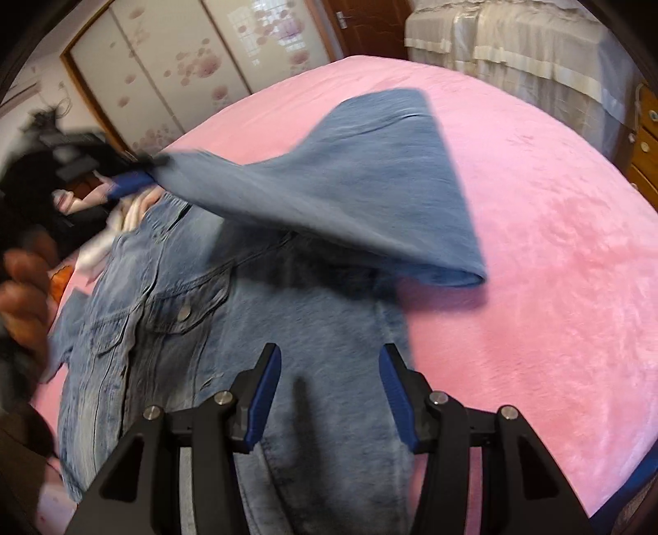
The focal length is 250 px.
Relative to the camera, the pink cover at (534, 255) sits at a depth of 5.3 in.
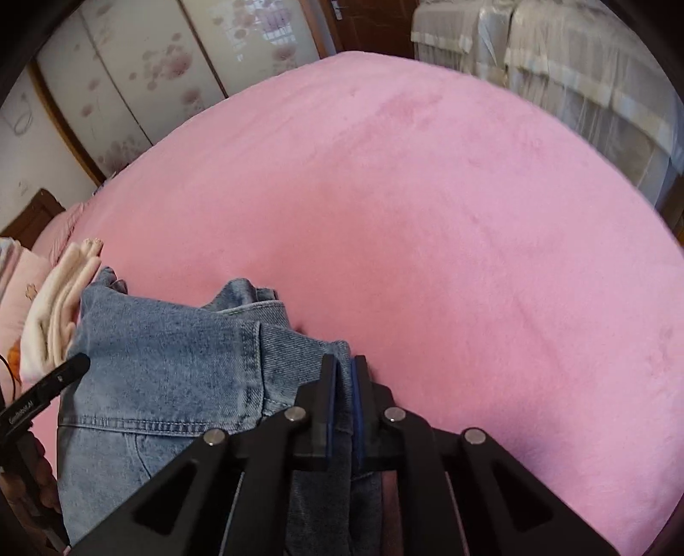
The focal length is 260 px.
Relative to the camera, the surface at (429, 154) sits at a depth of 8.4 in.
